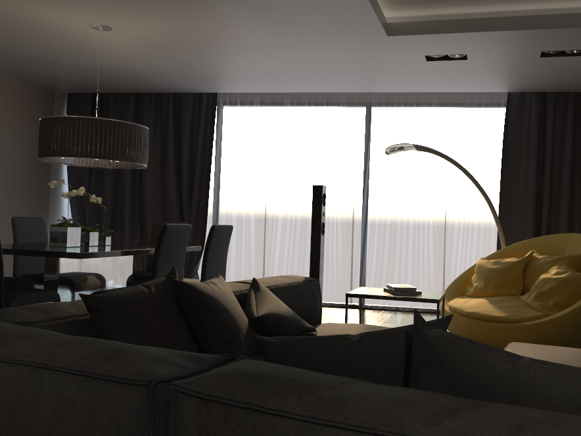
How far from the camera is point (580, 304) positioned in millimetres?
3843

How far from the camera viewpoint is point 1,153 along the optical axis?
21.8 ft

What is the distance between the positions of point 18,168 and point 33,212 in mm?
565

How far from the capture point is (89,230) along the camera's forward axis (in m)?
4.63

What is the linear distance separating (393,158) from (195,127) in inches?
97.8

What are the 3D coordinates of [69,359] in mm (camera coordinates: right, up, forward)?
(-494, -318, 1354)

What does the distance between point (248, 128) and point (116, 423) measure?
20.6 ft

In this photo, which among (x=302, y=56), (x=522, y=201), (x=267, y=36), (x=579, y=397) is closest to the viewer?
(x=579, y=397)

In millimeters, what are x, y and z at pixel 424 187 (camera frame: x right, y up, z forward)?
(1593, 368, 6775)

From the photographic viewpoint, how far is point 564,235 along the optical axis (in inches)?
191

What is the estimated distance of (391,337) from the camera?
1336 mm

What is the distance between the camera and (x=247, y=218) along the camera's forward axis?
7.29 meters

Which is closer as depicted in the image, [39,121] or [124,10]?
[124,10]

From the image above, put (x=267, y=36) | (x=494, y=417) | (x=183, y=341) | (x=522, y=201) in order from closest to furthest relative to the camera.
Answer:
1. (x=494, y=417)
2. (x=183, y=341)
3. (x=267, y=36)
4. (x=522, y=201)

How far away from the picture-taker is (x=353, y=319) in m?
6.14

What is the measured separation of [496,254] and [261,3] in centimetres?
306

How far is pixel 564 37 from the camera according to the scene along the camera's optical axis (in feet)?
13.9

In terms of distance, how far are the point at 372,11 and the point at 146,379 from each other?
343 centimetres

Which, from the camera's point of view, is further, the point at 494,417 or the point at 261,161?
the point at 261,161

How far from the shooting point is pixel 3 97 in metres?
6.63

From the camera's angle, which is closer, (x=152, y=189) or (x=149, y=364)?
(x=149, y=364)

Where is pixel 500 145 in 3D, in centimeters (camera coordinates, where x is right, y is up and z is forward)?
(245, 85, 656)

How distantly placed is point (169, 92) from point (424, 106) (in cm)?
305
